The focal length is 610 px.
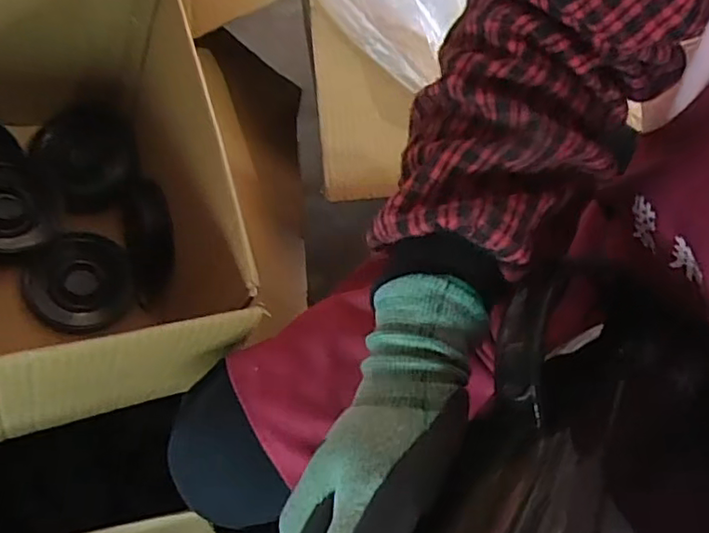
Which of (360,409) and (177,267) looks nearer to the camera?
(360,409)

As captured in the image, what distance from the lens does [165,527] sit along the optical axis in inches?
21.49

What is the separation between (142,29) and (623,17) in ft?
1.907

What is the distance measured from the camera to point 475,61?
0.294 meters

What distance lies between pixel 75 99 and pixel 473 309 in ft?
2.271

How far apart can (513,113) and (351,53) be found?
37.6 centimetres

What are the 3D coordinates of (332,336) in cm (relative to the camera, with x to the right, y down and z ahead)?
(-1.7, 5.4, 46.3)

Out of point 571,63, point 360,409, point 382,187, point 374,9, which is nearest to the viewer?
point 360,409

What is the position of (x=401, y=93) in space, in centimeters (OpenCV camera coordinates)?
(4.9, -18.0, 63.3)

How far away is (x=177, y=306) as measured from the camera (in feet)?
2.491

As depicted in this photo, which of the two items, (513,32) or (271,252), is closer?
(513,32)

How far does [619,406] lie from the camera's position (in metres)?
0.290

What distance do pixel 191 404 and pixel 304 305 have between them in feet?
1.238

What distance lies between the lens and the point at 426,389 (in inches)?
9.81

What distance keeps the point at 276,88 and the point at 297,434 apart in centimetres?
59.2

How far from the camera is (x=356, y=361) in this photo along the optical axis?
17.92 inches

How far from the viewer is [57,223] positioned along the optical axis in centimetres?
73.4

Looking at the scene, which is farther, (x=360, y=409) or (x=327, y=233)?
(x=327, y=233)

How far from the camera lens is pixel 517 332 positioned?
27.7cm

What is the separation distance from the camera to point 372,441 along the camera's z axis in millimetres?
233

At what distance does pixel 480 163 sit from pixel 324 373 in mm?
225

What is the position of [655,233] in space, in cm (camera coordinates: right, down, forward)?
(14.9, -1.6, 30.1)

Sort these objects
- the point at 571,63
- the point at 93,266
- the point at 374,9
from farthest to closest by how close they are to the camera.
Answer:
the point at 93,266, the point at 374,9, the point at 571,63
